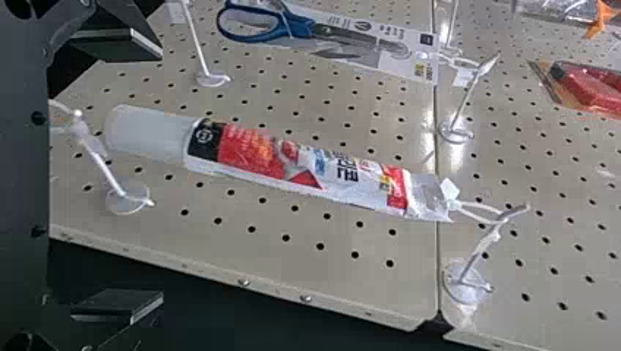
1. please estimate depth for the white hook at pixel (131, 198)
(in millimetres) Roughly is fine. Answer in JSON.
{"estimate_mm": 260}
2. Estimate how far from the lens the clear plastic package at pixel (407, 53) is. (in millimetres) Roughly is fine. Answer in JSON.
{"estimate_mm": 290}
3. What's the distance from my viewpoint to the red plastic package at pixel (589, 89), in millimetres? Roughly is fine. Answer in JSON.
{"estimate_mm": 278}
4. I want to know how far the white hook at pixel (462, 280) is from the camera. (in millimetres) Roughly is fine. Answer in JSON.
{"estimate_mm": 246}
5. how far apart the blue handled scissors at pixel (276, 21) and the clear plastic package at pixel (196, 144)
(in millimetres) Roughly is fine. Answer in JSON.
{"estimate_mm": 167}
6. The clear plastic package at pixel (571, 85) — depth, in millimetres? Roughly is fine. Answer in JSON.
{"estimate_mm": 294}
